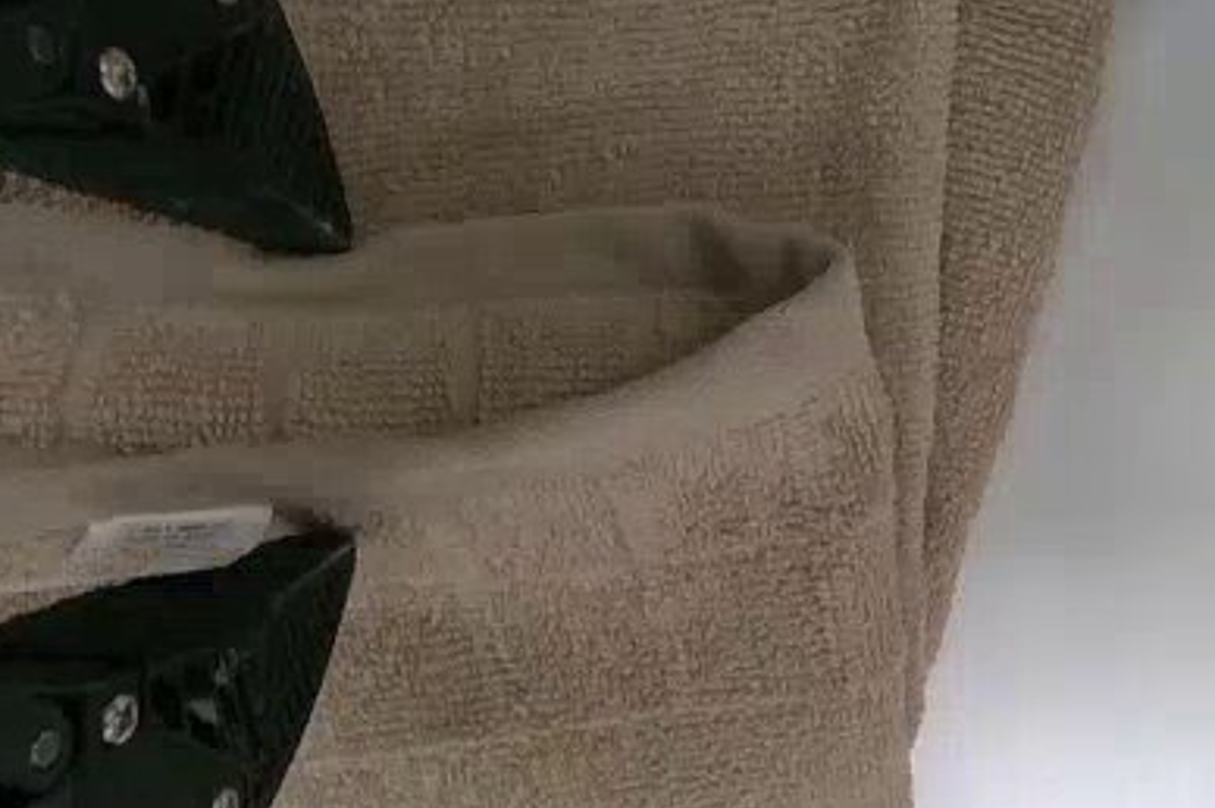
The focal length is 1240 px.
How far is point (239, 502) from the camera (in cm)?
20.0
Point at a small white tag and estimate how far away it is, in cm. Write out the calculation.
Location: (126, 546)
Edges: (71, 554), (269, 528)
Apparent size = √((269 - 71)² + (554 - 528)²) = 200 px
Physical size ≈ 3.1 cm
Depth = focal length · physical size / apparent size = 1240 · 3.1 / 200 = 19.2 cm
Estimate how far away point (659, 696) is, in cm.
23.1
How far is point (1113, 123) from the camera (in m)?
0.253
